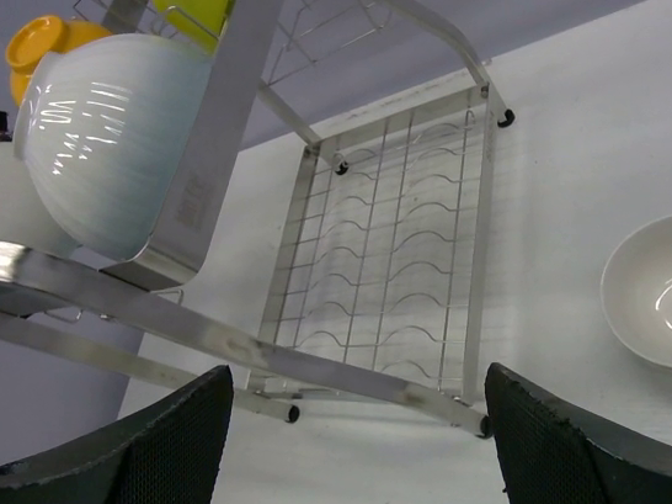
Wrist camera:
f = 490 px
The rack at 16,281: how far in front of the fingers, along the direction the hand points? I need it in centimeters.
6.5 centimeters
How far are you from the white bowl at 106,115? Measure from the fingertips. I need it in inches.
6.0 inches
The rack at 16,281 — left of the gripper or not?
yes
